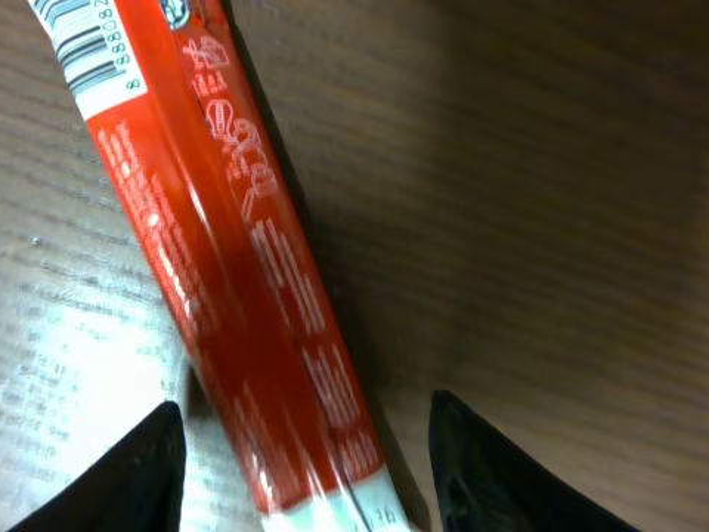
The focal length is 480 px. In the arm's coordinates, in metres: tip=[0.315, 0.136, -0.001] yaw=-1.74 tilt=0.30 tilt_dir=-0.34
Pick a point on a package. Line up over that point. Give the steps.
Package: at (146, 56)
Going straight down, the gripper lands at: (294, 439)
Error right in the picture: about -0.024 m
Error up in the picture: about 0.071 m
Picture right, in the arm's axes = (cos(yaw), sin(yaw)) = (cos(-1.74), sin(-1.74)) = (-0.168, -0.986)
Picture up, in the arm's axes = (-sin(yaw), cos(yaw)) = (0.986, -0.168)
Move = error right * picture right + error up * picture up = -0.024 * (-0.168, -0.986) + 0.071 * (0.986, -0.168) = (0.074, 0.012) m
Target = tip + move = (0.315, 0.136) + (0.074, 0.012) = (0.389, 0.148) m
Distance to move = sqrt(0.074^2 + 0.012^2) = 0.075 m
Lined up to begin with (within 0.02 m)? 0.075 >= 0.02, so no
